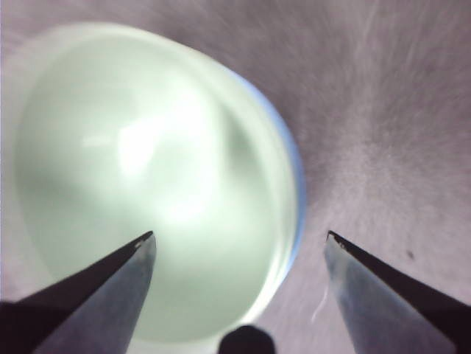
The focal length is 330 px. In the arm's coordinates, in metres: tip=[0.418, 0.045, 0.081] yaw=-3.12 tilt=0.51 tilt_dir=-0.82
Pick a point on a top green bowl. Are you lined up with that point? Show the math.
Top green bowl: at (148, 185)
Where the gripper would land: (263, 228)
Gap right in the picture ~ -0.076 m
Gap up in the picture ~ 0.019 m
Picture right, in the arm's axes = (cos(yaw), sin(yaw)) = (cos(-3.12), sin(-3.12)) = (-1.000, -0.022)
Picture up, in the arm's axes = (-sin(yaw), cos(yaw)) = (0.022, -1.000)
Move = gap right * picture right + gap up * picture up = -0.076 * (-1.000, -0.022) + 0.019 * (0.022, -1.000) = (0.076, -0.017) m
Goal = tip + move = (0.418, 0.045) + (0.076, -0.017) = (0.494, 0.028) m
Length of the move = sqrt(0.076**2 + (-0.017)**2) = 0.078 m
Lined up (within 0.02 m)? 0.078 >= 0.02, so no
